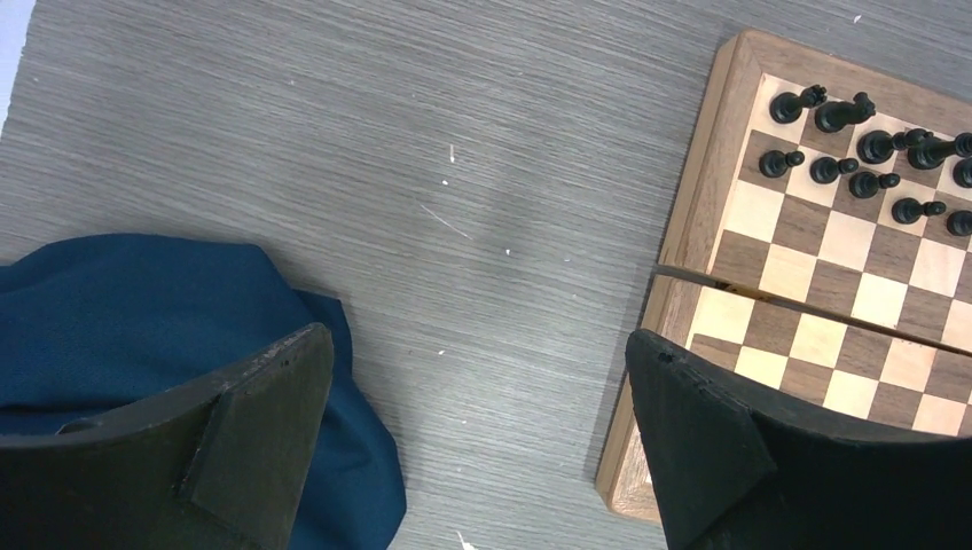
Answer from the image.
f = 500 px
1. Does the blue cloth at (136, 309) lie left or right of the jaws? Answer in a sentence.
To line up with the blue cloth, the gripper must shift left.
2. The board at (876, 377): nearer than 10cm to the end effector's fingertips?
no
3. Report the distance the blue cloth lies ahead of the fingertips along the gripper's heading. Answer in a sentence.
Measured along the approach axis, the fingertips are short of the blue cloth by 4.8cm.
